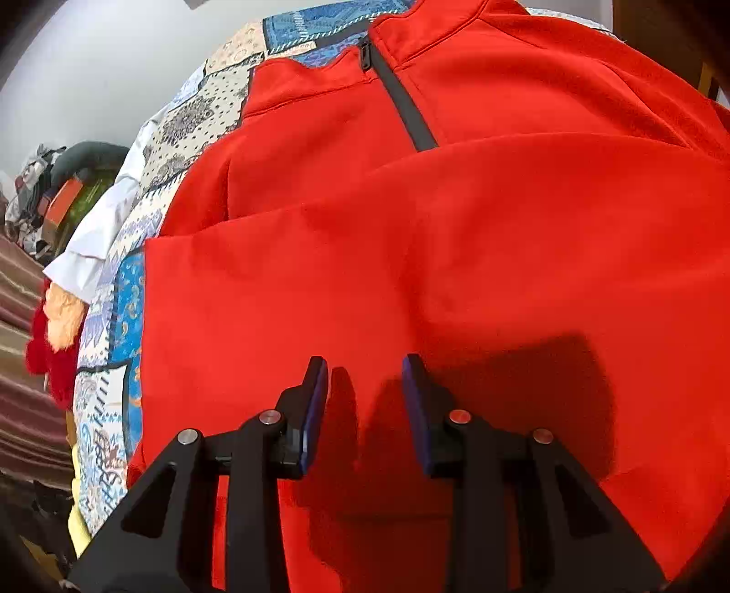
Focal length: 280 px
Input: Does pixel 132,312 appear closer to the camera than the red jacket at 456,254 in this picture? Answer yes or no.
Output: no
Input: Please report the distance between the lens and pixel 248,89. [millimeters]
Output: 298mm
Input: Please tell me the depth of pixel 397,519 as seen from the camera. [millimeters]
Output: 87mm
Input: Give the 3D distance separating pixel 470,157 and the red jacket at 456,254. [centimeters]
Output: 4.9cm
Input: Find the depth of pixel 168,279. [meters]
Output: 0.183m
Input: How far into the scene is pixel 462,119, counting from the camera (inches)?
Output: 4.6in
